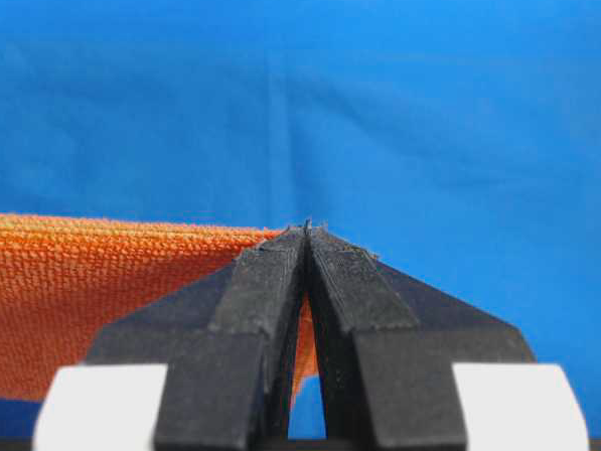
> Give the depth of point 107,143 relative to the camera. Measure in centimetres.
The camera is 34.0 cm from point 107,143.
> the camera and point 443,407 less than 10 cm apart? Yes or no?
Yes
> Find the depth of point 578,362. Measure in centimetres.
32.3 cm from the camera.
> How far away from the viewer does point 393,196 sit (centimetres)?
34.9 cm from the camera.
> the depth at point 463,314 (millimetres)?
Somewhere near 85 mm.
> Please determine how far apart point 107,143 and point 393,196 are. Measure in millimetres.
I'd say 156 mm.
